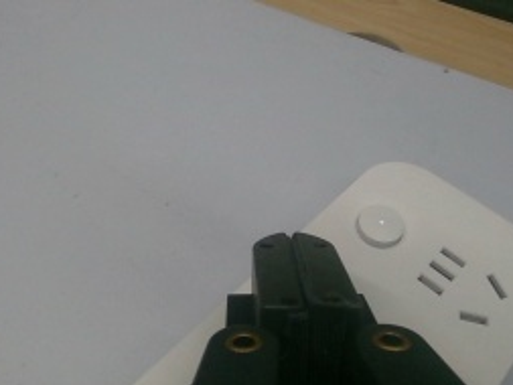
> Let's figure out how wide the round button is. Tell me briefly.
0.6 inches or so.
